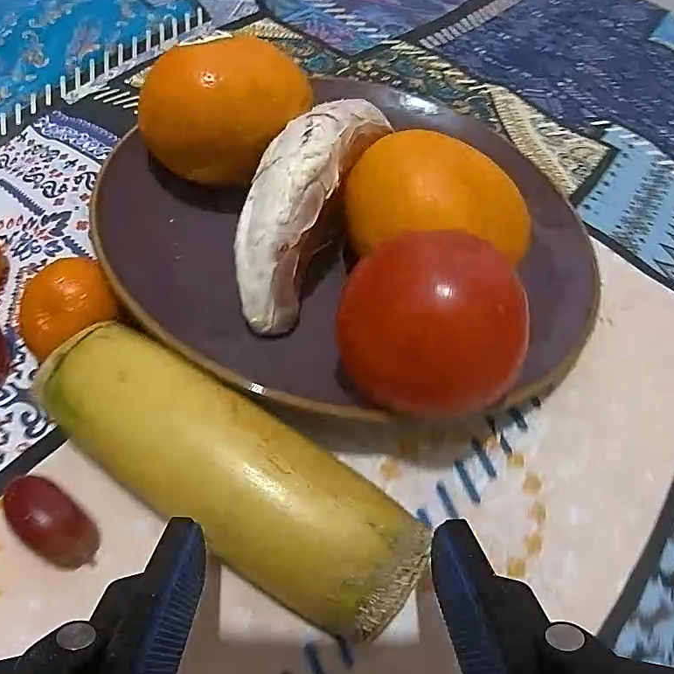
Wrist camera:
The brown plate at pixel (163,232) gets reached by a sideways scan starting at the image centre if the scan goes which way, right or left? left
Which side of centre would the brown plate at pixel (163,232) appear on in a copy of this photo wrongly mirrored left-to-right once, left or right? right
